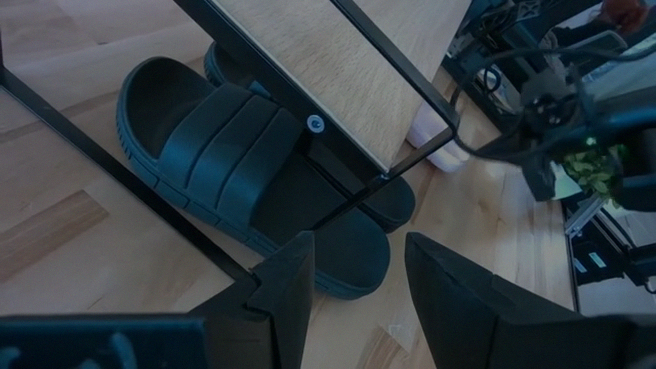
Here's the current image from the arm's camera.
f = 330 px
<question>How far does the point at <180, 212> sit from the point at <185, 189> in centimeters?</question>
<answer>2.3 centimetres</answer>
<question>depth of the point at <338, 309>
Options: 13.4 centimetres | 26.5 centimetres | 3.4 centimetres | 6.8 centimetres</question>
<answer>26.5 centimetres</answer>
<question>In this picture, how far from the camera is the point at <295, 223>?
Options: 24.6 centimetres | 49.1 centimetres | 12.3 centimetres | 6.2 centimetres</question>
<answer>24.6 centimetres</answer>
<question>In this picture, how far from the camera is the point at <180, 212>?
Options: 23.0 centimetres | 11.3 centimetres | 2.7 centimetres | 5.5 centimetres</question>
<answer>23.0 centimetres</answer>
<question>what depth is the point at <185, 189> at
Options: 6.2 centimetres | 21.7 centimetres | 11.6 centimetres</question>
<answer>21.7 centimetres</answer>
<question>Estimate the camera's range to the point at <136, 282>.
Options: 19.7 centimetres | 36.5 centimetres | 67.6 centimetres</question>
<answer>19.7 centimetres</answer>
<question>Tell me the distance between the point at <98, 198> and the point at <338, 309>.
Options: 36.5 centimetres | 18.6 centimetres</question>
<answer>18.6 centimetres</answer>
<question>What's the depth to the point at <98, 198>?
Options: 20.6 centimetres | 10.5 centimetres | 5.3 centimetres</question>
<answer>20.6 centimetres</answer>
